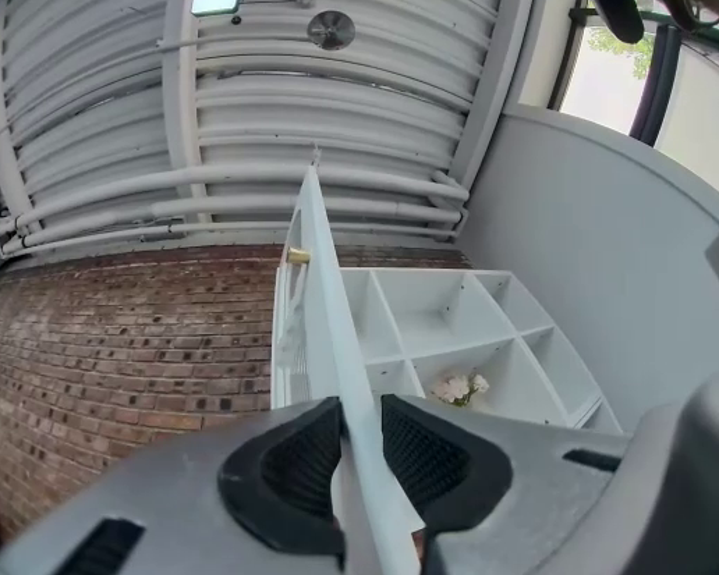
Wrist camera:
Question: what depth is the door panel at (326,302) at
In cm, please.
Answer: approximately 14.6 centimetres

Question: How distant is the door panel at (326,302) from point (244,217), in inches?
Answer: approximately 49.2 inches

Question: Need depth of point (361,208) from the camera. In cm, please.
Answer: approximately 114.6 centimetres

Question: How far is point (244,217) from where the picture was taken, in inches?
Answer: approximately 44.2 inches

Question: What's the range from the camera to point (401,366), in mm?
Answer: approximately 456 millimetres

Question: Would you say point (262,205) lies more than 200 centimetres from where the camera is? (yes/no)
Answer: no

